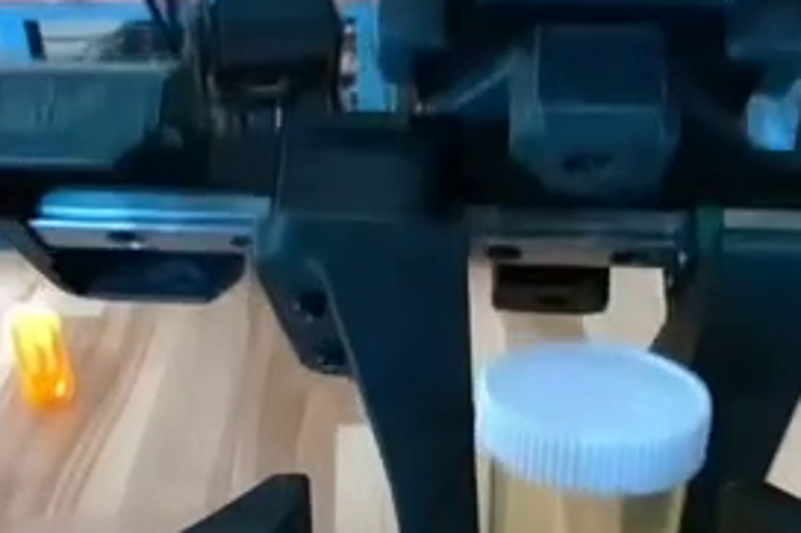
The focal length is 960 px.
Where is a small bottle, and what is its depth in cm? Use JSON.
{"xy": [39, 348], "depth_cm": 46.5}
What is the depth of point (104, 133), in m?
0.126
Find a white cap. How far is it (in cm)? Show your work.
Pixel: (596, 407)
Endpoints: (478, 418), (711, 418)
Size in the image = 711 - 478 = 233 px
Actual size ~ 2.7 cm
Distance = focal length * actual size / size in the image = 960 * 2.7 / 233 = 11.1 cm
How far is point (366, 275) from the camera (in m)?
0.126
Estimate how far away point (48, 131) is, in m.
0.125
